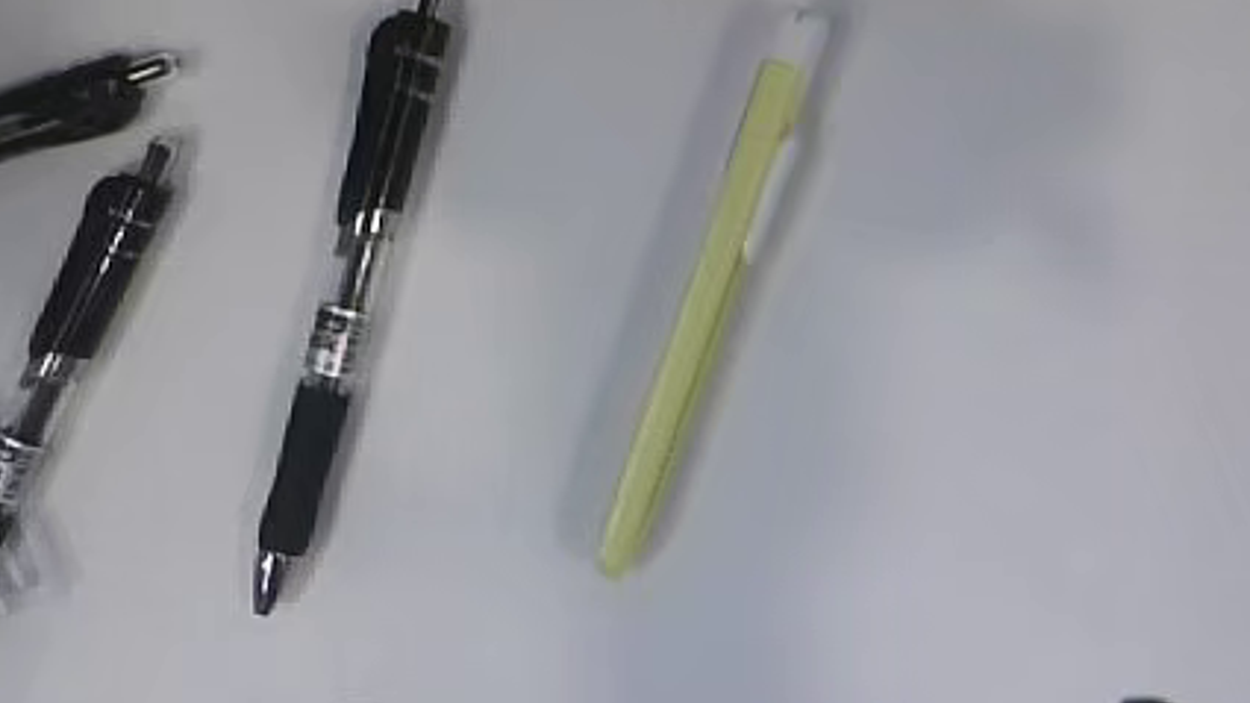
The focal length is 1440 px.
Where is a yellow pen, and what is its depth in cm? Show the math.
Position in the image: (763, 154)
Endpoints: (621, 575), (811, 12)
Apparent size = √((811 - 621)² + (575 - 12)²) = 594 px
True size ≈ 12.7 cm
Depth = focal length × true size / apparent size = 1440 × 12.7 / 594 = 30.8 cm
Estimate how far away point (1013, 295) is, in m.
0.31
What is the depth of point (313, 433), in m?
0.32
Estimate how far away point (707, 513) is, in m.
0.32
